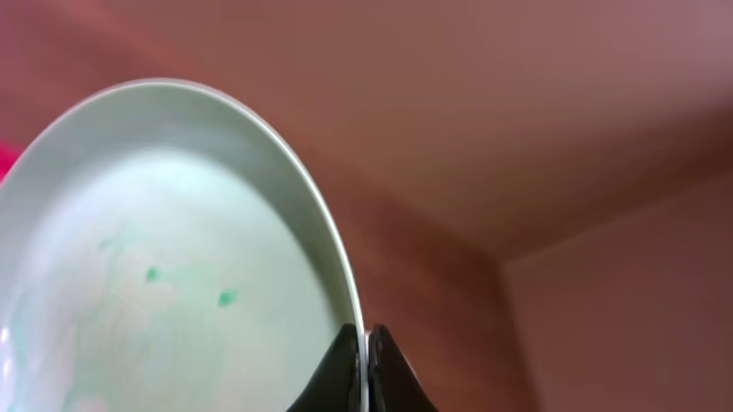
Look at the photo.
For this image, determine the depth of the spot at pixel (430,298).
approximately 62.5cm
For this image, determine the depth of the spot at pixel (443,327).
approximately 60.9cm
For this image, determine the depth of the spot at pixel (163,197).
approximately 12.6cm
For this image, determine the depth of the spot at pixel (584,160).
approximately 66.4cm
